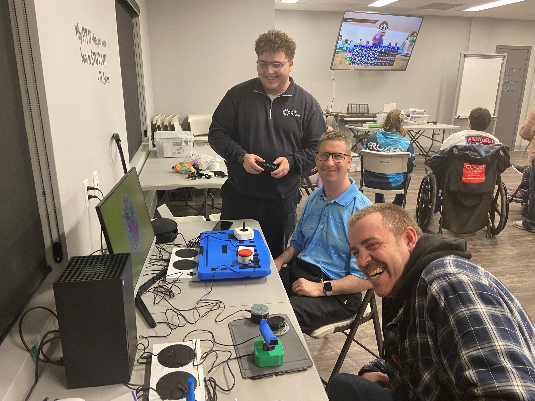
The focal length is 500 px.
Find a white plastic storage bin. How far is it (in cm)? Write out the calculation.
Position in the image: (174, 143)
Endpoints: (154, 142), (192, 144)
Span in pixels = √((192 − 154)² + (144 − 142)²) = 38 px
True span ≈ 30.7 cm
Distance = focal length × true span ÷ span in pixels = 500 × 30.7 ÷ 38 = 403.9 cm
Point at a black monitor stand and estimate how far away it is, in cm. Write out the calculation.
Position in the image: (144, 290)
Endpoints: (146, 323), (163, 267)
Span in pixels = √((163 − 146)² + (323 − 267)²) = 59 px
True span ≈ 19.4 cm
Distance = focal length × true span ÷ span in pixels = 500 × 19.4 ÷ 59 = 164.4 cm
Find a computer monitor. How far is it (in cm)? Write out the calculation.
Position in the image: (127, 224)
Endpoints: (121, 179), (136, 294)
Span in pixels = √((136 − 121)² + (294 − 179)²) = 116 px
True span ≈ 37.4 cm
Distance = focal length × true span ÷ span in pixels = 500 × 37.4 ÷ 116 = 161.2 cm
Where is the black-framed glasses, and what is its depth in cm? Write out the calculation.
Position in the image: (334, 155)
Endpoints: (315, 155), (350, 156)
Span in pixels = √((350 − 315)² + (156 − 155)²) = 35 px
True span ≈ 14.3 cm
Distance = focal length × true span ÷ span in pixels = 500 × 14.3 ÷ 35 = 204.3 cm
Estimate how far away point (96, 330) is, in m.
1.269
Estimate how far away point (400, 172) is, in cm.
396.6
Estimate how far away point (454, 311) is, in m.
1.164
